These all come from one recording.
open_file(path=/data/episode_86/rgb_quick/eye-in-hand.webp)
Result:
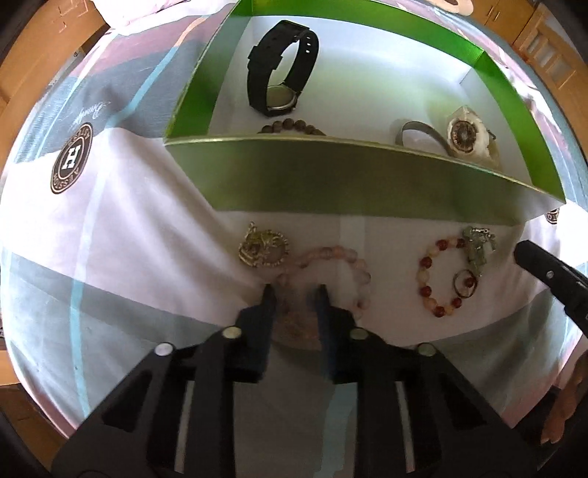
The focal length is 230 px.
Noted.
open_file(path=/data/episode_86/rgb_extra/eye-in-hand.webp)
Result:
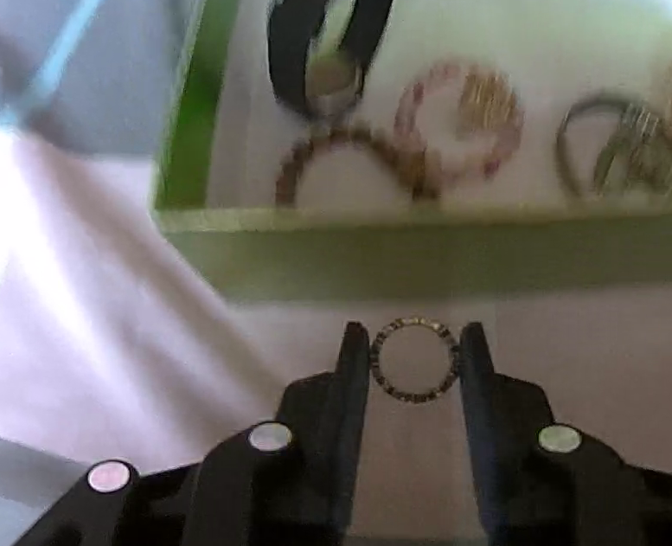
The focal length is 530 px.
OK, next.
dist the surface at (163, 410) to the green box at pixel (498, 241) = 12.4cm
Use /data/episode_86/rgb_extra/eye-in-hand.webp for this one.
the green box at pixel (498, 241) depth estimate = 12.9cm
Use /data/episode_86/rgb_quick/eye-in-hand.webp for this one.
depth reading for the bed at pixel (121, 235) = 12.5cm
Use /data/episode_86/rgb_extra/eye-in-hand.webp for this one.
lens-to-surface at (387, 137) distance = 20.4cm
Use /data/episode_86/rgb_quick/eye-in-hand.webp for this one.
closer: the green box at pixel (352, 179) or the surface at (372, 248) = The green box at pixel (352, 179)
